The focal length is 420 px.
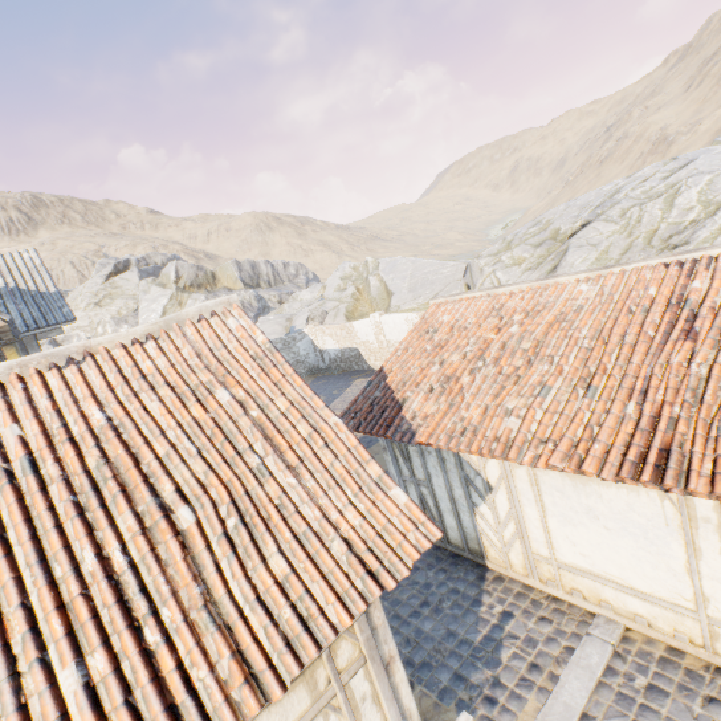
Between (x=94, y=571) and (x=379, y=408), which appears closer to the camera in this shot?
(x=94, y=571)

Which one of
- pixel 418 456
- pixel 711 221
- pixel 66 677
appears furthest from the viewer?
pixel 711 221

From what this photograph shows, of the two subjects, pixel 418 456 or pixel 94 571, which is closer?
pixel 94 571

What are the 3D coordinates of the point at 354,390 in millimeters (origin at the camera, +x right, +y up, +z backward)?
(-361, -1514, -21720)

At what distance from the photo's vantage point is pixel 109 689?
3096 millimetres

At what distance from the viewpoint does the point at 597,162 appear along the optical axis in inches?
3062

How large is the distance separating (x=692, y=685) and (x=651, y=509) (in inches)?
83.6

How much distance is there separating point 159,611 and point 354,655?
181cm

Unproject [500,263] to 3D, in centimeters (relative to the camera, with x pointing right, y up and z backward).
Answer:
(601, 423, -1860)

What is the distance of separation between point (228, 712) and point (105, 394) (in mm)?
3347

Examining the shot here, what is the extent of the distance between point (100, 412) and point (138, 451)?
2.10 ft

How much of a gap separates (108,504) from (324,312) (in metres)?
27.6

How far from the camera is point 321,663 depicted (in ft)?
12.4

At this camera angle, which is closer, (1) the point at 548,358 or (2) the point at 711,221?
(1) the point at 548,358

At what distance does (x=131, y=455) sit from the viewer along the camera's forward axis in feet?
14.2

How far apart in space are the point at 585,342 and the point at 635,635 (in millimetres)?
4085

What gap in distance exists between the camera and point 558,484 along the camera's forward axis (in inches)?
245

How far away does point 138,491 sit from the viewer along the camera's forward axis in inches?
161

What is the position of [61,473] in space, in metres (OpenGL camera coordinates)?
(-2.91, -1.10, -4.01)

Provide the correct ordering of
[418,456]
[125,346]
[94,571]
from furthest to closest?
[418,456] → [125,346] → [94,571]

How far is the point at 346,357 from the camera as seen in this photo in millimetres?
25972

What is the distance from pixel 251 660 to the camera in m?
3.48

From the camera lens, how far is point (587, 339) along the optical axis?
21.1 feet
